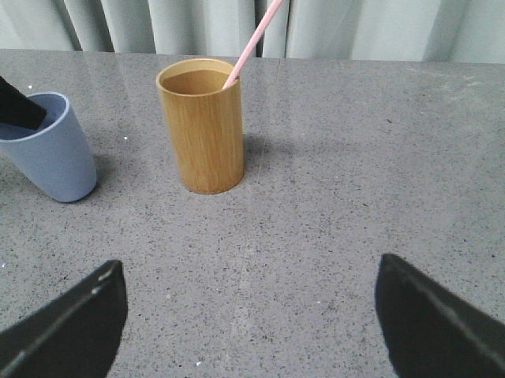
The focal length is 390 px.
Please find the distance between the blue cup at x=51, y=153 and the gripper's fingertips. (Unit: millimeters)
329
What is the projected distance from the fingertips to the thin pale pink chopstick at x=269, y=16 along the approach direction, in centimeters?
26.3
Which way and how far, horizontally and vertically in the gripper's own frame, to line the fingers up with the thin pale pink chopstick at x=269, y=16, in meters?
0.012 right, then 0.085 up
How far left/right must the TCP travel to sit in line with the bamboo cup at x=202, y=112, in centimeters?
4.9 left
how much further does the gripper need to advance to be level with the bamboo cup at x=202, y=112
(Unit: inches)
10.4
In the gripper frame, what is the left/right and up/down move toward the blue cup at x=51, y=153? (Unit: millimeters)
196 left, then 38 down
